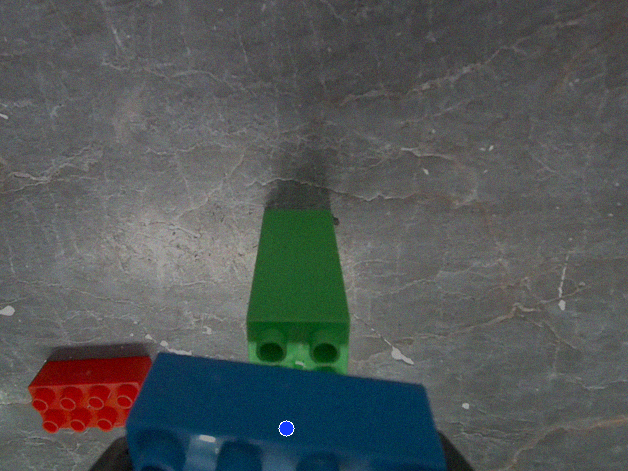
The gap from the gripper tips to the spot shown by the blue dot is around 21 mm.
